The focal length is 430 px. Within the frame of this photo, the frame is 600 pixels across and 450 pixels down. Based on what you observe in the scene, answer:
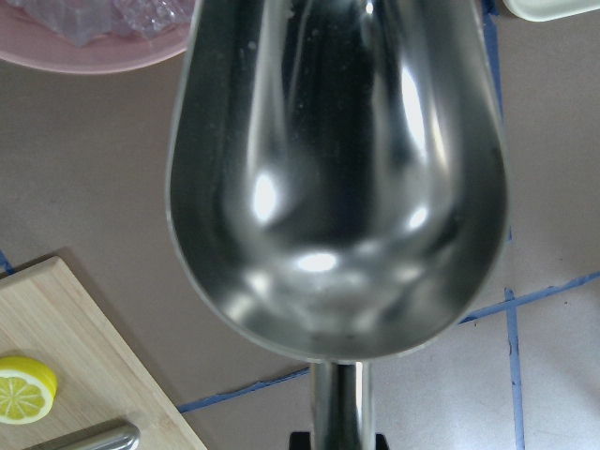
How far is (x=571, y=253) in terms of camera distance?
40.6 centimetres

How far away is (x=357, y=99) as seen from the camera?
12.6cm

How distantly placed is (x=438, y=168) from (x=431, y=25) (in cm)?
4.1

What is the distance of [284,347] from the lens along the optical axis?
111 mm

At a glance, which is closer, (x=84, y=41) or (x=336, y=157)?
(x=336, y=157)

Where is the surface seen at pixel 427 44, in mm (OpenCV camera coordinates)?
(37, -52, 126)

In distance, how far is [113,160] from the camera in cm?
30.7

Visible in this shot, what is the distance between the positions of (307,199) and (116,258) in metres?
0.260

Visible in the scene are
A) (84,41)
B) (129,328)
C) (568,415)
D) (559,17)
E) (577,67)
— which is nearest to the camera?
(84,41)

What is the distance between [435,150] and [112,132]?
0.244m

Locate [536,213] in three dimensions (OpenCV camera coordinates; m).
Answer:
(0.207, -0.009, 0.380)

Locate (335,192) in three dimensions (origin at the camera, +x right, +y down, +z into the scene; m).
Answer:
(0.010, -0.009, 0.127)

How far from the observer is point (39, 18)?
215 mm

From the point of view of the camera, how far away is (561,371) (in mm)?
476

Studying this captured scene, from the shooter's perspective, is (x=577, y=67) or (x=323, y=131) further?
(x=577, y=67)

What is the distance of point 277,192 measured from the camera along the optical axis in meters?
0.127

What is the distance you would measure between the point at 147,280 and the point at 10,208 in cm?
11.0

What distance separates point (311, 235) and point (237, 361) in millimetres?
309

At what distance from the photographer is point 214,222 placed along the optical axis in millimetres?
126

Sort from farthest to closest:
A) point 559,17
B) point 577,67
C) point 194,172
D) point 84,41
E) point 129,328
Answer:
point 129,328, point 577,67, point 559,17, point 84,41, point 194,172

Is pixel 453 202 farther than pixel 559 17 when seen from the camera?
No

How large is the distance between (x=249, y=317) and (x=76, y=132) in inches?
9.55

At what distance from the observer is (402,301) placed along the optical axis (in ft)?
0.392
